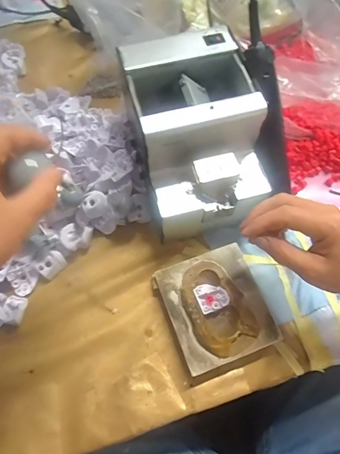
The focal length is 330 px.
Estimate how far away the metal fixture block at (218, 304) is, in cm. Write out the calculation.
Edges: (195, 257), (238, 366)
Real size ≈ 12.9 cm
Size in pixels = √((238 − 195)² + (366 − 257)²) = 117 px
Depth = focal length × real size / size in pixels = 330 × 12.9 / 117 = 36.4 cm
